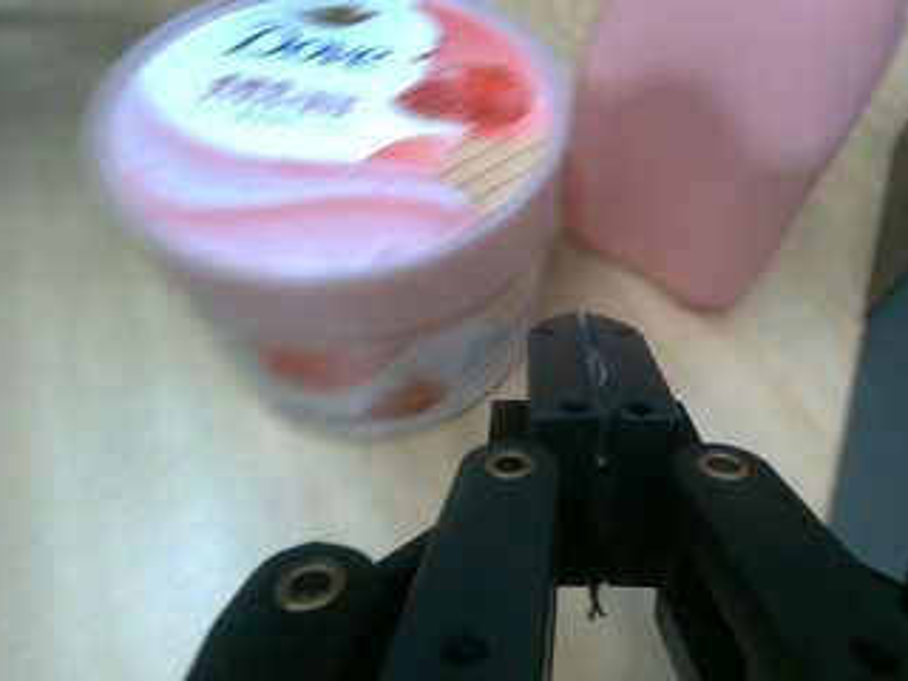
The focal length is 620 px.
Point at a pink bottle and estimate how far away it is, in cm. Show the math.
Location: (724, 83)
Edge pixels: (590, 38), (824, 166)
Span in the image = sqrt((824 - 590)**2 + (166 - 38)**2) = 267 px
True span ~ 6.3 cm
Depth = focal length * true span / span in the image = 620 * 6.3 / 267 = 14.6 cm
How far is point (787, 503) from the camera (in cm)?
6.6
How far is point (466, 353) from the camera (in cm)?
14.2
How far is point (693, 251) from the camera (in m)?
0.171
